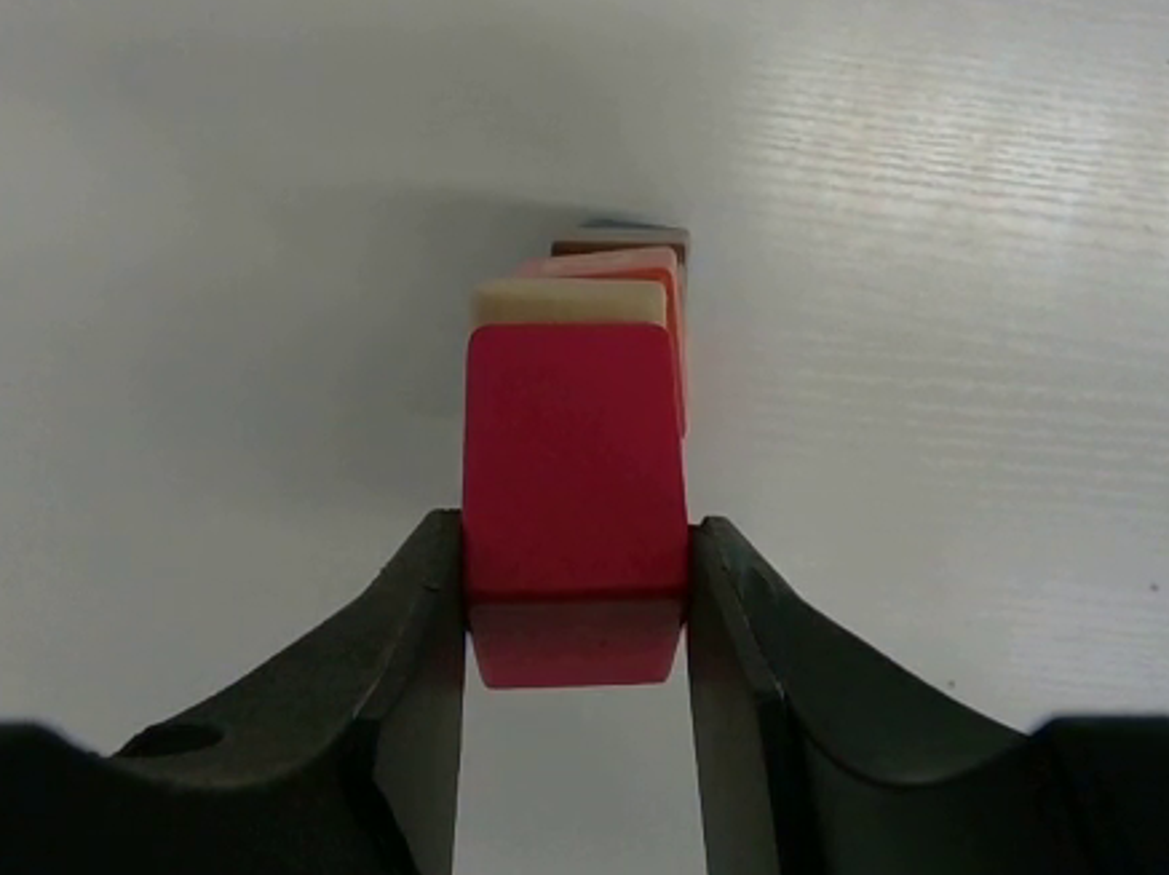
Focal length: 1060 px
Quick check: width of the red block at [571, 456]?
3 cm.
Looking at this photo, what's the depth of the red block at [571, 456]?
14 cm.
Give an estimate of the overall length of the red block at [571, 456].
5 cm.
